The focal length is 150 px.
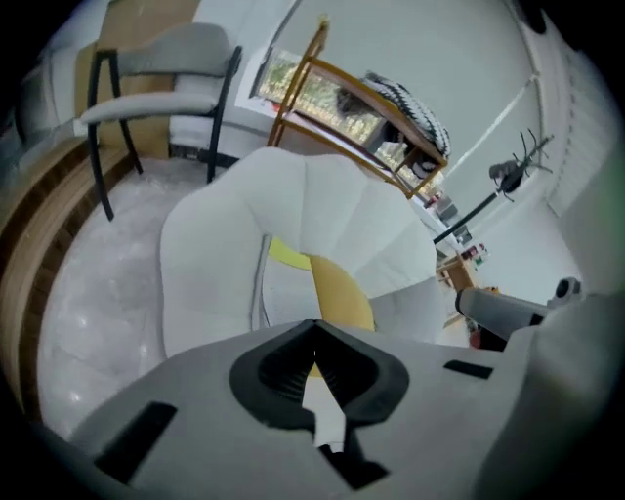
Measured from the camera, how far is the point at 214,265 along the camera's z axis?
0.217 meters

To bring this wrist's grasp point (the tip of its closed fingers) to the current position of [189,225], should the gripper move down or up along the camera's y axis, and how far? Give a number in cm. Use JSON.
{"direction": "up", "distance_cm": 9.4}

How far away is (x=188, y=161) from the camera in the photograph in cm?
65.8

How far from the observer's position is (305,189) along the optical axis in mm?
408

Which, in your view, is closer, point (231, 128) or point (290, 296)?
point (290, 296)

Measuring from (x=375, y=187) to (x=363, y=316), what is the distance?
468 mm

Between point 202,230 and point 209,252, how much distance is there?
3.8cm

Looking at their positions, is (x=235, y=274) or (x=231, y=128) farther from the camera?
(x=231, y=128)

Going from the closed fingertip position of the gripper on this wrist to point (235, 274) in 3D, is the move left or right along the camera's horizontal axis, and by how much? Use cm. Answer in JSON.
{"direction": "left", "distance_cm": 14.6}

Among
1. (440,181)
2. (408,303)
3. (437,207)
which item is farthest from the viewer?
(437,207)

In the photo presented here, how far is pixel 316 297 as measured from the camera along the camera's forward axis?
1.302 ft

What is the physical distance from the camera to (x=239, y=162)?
0.287m

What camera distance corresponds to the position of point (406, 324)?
0.453 metres

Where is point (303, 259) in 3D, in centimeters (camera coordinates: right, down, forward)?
(-2.9, 2.8, 44.0)

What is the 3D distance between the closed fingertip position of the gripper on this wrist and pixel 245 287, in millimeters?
197

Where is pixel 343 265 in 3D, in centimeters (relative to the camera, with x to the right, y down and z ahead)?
(11.5, 5.8, 55.2)

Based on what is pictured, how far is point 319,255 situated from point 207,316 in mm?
383

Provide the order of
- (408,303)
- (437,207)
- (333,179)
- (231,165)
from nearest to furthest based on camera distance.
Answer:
(333,179), (408,303), (231,165), (437,207)

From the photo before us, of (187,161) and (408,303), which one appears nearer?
(408,303)

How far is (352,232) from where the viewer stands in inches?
20.74

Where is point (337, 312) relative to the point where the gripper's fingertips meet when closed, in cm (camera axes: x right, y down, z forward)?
(6.3, 13.1, 29.8)

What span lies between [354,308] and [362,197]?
38.8cm

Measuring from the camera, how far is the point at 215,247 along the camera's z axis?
22.0 centimetres

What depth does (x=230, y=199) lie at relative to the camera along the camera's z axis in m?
0.255

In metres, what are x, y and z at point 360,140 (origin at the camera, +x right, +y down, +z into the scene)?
(0.401, -0.923, 1.034)

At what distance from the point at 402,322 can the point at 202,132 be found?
4.245 ft

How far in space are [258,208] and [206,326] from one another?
24.4 centimetres
